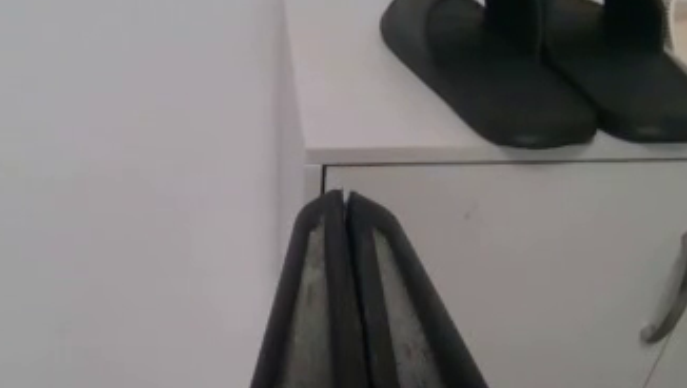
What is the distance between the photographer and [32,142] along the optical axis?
53.6 cm

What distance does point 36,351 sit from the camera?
651 millimetres

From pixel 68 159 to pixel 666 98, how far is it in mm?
430

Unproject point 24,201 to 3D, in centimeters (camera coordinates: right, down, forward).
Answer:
(-27.0, 0.6, 56.1)

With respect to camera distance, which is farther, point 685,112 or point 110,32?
point 110,32

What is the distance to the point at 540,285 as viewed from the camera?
14.44 inches

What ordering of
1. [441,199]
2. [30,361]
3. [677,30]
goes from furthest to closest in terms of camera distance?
[30,361] > [677,30] > [441,199]

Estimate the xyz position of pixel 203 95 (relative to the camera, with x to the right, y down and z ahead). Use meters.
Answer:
(-0.110, -0.076, 0.537)

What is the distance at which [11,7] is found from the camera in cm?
48.1

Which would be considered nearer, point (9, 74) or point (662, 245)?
point (662, 245)

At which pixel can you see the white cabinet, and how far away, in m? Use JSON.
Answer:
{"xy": [502, 342], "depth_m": 0.387}

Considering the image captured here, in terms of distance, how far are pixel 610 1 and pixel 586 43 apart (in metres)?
0.031

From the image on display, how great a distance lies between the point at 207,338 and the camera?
0.668 metres

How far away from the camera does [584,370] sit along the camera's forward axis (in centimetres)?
41.3

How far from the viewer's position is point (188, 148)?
55.8cm

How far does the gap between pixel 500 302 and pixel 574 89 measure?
114 millimetres

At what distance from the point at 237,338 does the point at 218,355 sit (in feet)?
0.100

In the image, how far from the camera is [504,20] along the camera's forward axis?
39.7cm
